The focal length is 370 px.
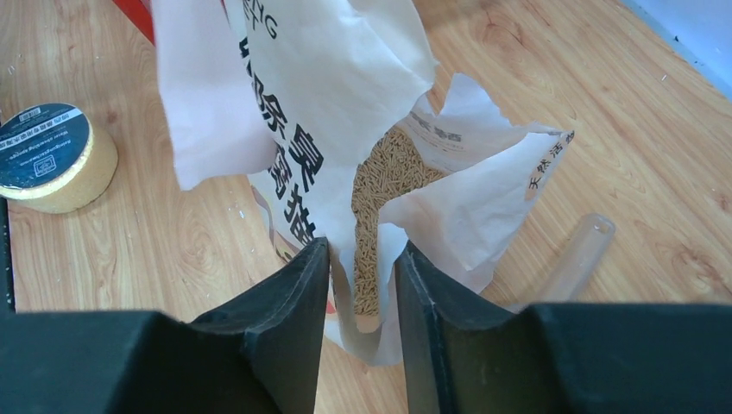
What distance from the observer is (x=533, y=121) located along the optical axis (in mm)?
376

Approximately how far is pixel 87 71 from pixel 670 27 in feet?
2.200

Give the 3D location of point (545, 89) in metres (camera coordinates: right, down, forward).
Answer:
(0.194, -0.123, 0.390)

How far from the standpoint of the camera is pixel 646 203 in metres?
0.335

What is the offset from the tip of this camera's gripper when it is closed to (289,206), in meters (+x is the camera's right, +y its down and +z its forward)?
(-0.025, -0.017, 0.011)

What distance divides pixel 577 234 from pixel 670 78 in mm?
217

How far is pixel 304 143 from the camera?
0.436 ft

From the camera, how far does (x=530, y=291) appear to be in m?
0.311

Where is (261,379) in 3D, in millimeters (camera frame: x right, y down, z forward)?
(-17, 29, 61)

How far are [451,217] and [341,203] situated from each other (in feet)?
0.152

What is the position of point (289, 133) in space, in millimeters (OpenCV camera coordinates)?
(-27, -27, 137)

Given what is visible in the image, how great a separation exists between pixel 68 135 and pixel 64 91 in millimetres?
117

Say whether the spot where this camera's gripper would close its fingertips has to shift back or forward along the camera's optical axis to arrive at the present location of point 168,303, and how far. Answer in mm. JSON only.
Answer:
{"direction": "forward", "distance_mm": 172}

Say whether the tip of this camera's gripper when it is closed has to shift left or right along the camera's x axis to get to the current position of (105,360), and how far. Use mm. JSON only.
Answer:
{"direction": "left", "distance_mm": 16}

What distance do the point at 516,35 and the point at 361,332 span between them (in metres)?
0.406

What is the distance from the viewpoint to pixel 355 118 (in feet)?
0.361

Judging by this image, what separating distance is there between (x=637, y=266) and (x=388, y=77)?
32.6 centimetres

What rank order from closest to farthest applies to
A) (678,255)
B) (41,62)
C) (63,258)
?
1. (678,255)
2. (63,258)
3. (41,62)

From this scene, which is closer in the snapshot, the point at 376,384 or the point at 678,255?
the point at 376,384

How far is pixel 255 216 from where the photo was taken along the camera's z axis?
1.148 feet

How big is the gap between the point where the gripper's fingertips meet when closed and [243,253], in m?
0.214

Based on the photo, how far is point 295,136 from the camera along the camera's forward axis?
0.135 metres

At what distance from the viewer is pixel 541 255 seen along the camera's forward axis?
32.2 centimetres

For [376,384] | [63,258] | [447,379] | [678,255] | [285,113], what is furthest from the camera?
[63,258]

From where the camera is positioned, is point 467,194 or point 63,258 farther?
point 63,258

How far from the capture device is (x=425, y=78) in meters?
0.098

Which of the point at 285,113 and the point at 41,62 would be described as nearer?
the point at 285,113
